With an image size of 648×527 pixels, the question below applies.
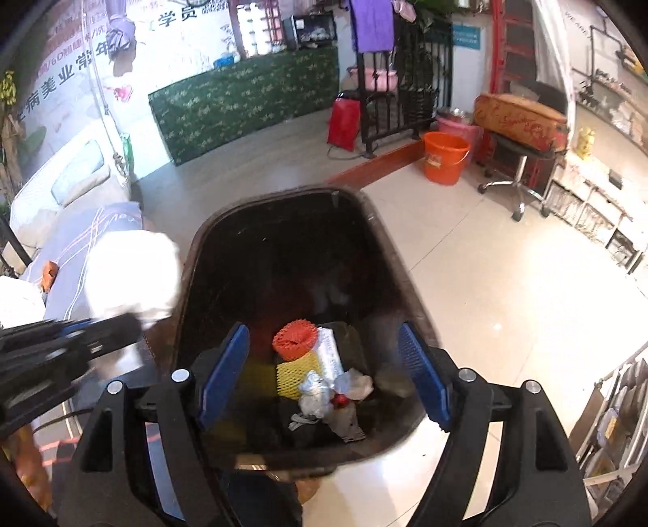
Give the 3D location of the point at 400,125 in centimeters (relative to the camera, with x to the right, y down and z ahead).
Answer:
(46.5, -86.7, 136.4)

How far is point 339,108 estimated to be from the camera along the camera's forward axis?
1.307 meters

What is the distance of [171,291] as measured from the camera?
0.428ft

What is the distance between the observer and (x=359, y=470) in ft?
1.583

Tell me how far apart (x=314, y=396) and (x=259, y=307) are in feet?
0.567

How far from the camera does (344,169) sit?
125.9 cm

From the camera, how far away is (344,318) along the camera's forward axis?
1.526ft

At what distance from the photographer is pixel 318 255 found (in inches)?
14.31

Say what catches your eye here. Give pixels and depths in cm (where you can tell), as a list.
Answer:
- yellow foam net (296, 375)
- bin (190, 260): 23.3 cm
- tissue (134, 276): 11.2 cm
- orange foam net (295, 339)

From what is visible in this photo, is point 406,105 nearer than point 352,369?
No

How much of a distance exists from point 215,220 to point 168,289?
0.172 meters

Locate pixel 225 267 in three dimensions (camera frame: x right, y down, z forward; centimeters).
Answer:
(-13.3, 0.6, 30.7)

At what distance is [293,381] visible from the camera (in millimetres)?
400

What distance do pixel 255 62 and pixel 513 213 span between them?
2.273 meters

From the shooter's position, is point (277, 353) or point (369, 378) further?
point (277, 353)

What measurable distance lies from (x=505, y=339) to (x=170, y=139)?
2468 millimetres

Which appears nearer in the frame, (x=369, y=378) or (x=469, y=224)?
(x=369, y=378)

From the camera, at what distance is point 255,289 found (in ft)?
1.234
